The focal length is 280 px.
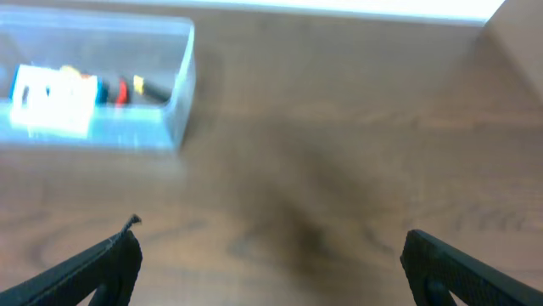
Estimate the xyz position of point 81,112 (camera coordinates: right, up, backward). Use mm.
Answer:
(-222, 46, -322)

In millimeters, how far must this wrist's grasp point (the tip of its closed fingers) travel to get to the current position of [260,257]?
256

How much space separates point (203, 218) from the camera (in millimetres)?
355

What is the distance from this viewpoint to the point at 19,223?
0.337 meters

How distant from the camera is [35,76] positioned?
0.392 m

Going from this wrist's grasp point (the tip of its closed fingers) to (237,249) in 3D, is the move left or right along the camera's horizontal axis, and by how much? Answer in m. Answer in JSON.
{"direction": "left", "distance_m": 0.038}

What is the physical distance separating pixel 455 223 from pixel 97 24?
59.0 cm

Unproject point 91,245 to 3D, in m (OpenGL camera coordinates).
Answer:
(-0.214, -0.112, -0.328)

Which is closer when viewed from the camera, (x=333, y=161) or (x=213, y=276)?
(x=213, y=276)

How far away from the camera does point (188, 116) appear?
449 mm

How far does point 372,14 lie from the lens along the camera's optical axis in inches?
25.79

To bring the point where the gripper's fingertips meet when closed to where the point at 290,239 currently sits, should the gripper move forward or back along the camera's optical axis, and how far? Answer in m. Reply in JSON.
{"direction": "forward", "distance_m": 0.252}

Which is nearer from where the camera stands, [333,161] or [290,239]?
[290,239]

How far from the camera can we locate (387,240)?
35.4 cm

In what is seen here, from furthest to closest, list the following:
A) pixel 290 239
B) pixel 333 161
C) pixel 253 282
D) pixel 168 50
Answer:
pixel 168 50 > pixel 333 161 > pixel 290 239 > pixel 253 282

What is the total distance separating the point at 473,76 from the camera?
1.809ft

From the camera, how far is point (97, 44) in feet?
1.441

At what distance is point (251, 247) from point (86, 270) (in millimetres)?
283

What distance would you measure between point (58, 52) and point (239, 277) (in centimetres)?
46.1

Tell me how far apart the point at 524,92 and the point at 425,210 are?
1.237 feet

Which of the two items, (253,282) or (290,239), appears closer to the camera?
(253,282)

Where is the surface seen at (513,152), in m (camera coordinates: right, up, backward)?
(0.401, -0.001, -0.447)

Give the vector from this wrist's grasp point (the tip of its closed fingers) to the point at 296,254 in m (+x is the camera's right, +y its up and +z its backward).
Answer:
(0.034, -0.091, -0.242)

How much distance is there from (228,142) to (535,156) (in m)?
0.497

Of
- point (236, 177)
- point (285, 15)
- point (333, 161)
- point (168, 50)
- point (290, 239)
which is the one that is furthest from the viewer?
point (285, 15)

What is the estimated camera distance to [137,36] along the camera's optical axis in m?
0.428

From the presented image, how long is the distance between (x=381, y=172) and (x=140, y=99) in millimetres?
402
